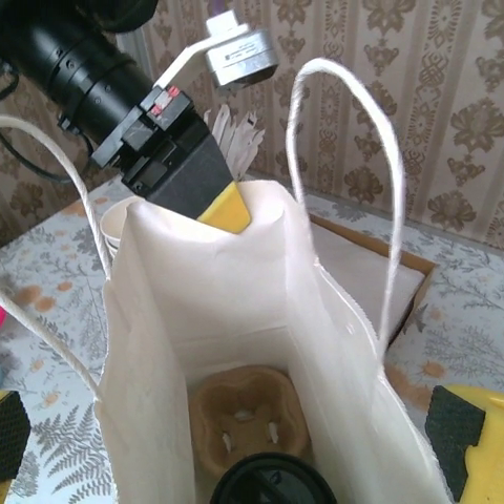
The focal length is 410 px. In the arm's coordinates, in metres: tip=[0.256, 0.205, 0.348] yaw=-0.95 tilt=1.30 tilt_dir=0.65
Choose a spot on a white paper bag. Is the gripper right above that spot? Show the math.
White paper bag: at (203, 299)
Where the gripper would land: below the image
Gap right in the image ≈ -0.033 m
Gap up in the image ≈ 0.183 m
Image right, in the arm's axes = (cos(yaw), sin(yaw)) = (cos(-0.95), sin(-0.95)) = (0.582, -0.813)
Image up, in the arm's axes = (-sin(yaw), cos(yaw)) = (0.813, 0.582)
Move = gap right × image right + gap up × image up = -0.033 × (0.582, -0.813) + 0.183 × (0.813, 0.582) = (0.130, 0.133) m
Target = tip + move = (0.256, 0.205) + (0.130, 0.133) = (0.386, 0.338) m
Length of the move = √(0.130² + 0.133²) = 0.186 m
Lined up (within 0.02 m)? 0.186 ≥ 0.02, so no
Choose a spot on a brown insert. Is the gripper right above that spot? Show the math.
Brown insert: at (245, 408)
Where the gripper would land: below the image
Gap right in the image ≈ -0.011 m
Gap up in the image ≈ 0.177 m
Image right, in the arm's axes = (cos(yaw), sin(yaw)) = (cos(-0.95), sin(-0.95)) = (0.582, -0.813)
Image up, in the arm's axes = (-sin(yaw), cos(yaw)) = (0.813, 0.582)
Move = gap right × image right + gap up × image up = -0.011 × (0.582, -0.813) + 0.177 × (0.813, 0.582) = (0.137, 0.112) m
Target = tip + move = (0.256, 0.205) + (0.137, 0.112) = (0.393, 0.317) m
Length of the move = √(0.137² + 0.112²) = 0.177 m
Lined up (within 0.02 m)? 0.177 ≥ 0.02, so no
